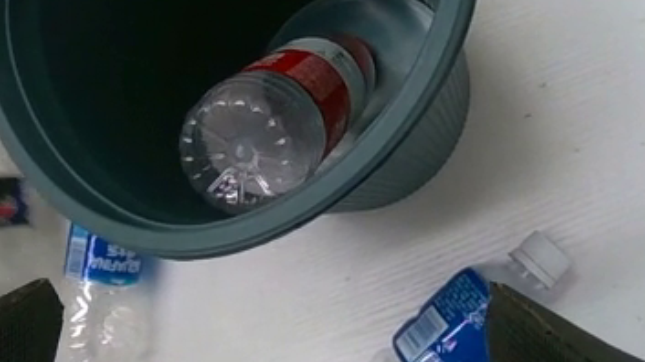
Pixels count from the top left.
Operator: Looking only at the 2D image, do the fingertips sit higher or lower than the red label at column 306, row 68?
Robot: lower
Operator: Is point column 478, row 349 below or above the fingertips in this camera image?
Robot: below
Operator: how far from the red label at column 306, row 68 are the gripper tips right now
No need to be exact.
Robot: 0.20 m
